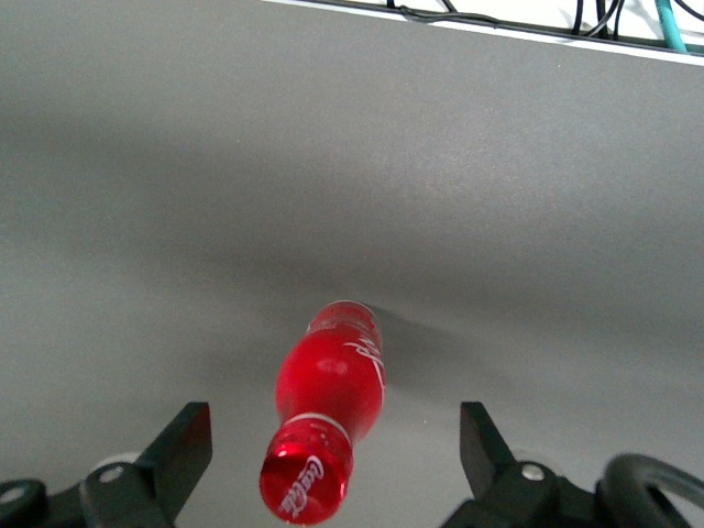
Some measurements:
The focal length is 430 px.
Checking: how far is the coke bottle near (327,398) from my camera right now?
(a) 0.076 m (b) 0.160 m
(b) 0.160 m
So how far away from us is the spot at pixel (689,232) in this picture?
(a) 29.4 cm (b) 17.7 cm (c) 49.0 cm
(a) 29.4 cm
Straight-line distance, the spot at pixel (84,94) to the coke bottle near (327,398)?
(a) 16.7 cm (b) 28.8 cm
(b) 28.8 cm
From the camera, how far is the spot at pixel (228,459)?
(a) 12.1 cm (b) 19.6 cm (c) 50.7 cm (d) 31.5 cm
(d) 31.5 cm
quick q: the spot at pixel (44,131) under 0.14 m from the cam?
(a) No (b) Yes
(a) No
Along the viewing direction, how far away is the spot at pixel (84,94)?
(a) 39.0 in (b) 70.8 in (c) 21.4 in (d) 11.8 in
(d) 11.8 in
